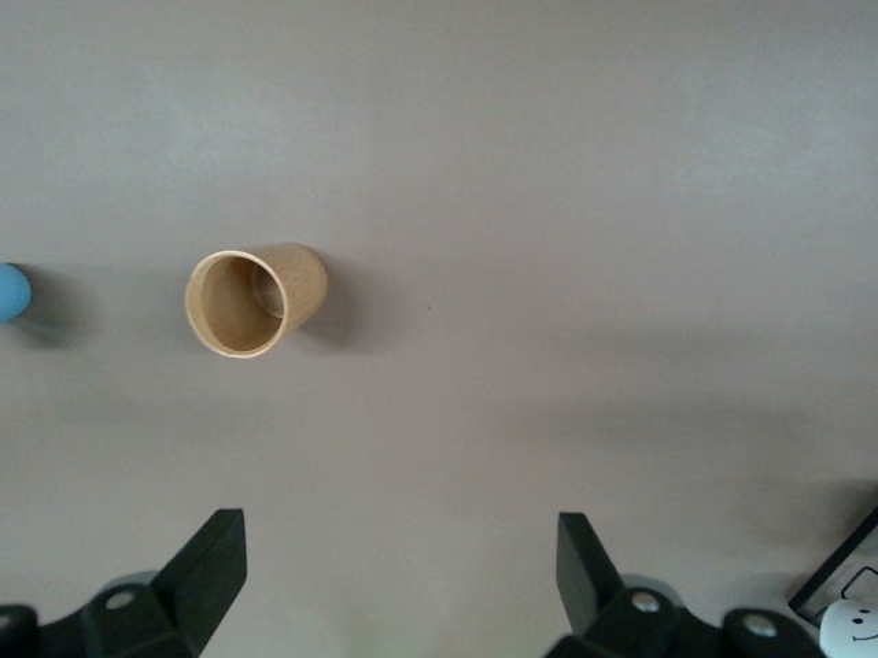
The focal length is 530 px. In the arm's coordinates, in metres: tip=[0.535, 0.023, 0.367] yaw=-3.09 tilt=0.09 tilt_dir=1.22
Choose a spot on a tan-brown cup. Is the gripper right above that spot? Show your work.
Tan-brown cup: at (254, 295)
Going straight down, the gripper lands at: (440, 319)
Error right in the picture: about -0.166 m
Error up in the picture: about 0.032 m
Picture right, in the arm's axes = (cos(yaw), sin(yaw)) = (cos(-3.09), sin(-3.09)) = (-0.999, -0.052)
Picture up, in the arm's axes = (-sin(yaw), cos(yaw)) = (0.052, -0.999)
Move = error right * picture right + error up * picture up = -0.166 * (-0.999, -0.052) + 0.032 * (0.052, -0.999) = (0.167, -0.023) m
Goal = tip + move = (0.535, 0.023) + (0.167, -0.023) = (0.702, 0.000) m
Length of the move = sqrt(0.167^2 + (-0.023)^2) = 0.169 m
Lined up (within 0.02 m)? 0.169 >= 0.02, so no
